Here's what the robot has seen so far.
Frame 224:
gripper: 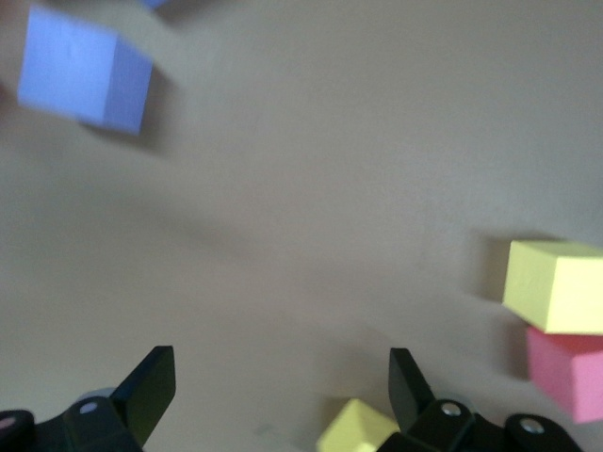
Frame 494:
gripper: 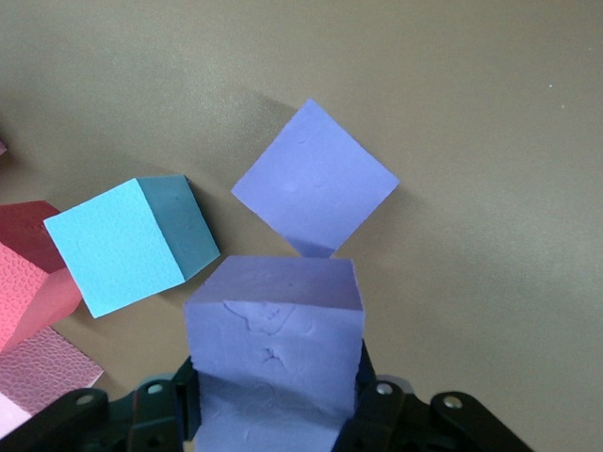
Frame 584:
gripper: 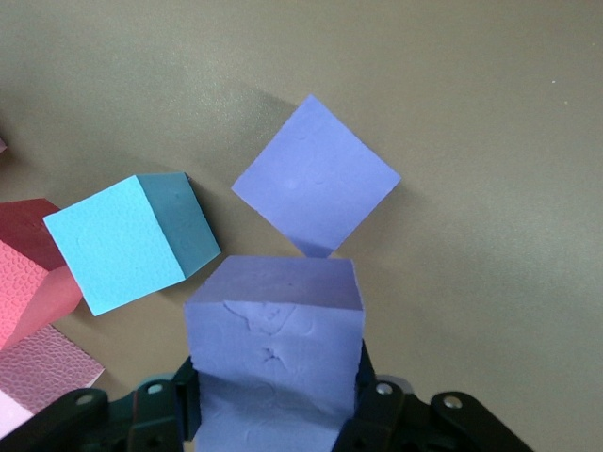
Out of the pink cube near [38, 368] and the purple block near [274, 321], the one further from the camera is the pink cube.
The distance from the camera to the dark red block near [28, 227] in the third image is 8.6 inches.
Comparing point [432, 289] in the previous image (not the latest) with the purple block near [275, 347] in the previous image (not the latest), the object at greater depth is point [432, 289] in the previous image (not the latest).
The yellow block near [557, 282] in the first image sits 10.7 inches from the camera.
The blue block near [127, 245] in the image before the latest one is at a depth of 7.5 inches.
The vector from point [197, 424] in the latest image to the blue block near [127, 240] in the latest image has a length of 4.1 inches.
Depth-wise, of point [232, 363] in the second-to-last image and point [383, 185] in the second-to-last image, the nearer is point [232, 363] in the second-to-last image.
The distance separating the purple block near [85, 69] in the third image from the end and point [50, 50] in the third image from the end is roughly 1.0 inches.
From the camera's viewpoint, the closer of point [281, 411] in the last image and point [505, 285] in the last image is point [281, 411] in the last image.
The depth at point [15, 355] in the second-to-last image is 9.3 inches.
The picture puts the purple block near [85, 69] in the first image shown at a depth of 9.7 inches.
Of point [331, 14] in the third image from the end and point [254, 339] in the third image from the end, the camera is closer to point [331, 14] in the third image from the end.
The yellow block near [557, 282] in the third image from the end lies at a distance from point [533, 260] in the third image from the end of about 1.1 inches.
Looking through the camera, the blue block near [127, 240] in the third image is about 7.5 inches away.
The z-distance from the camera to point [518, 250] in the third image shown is 9.3 inches.
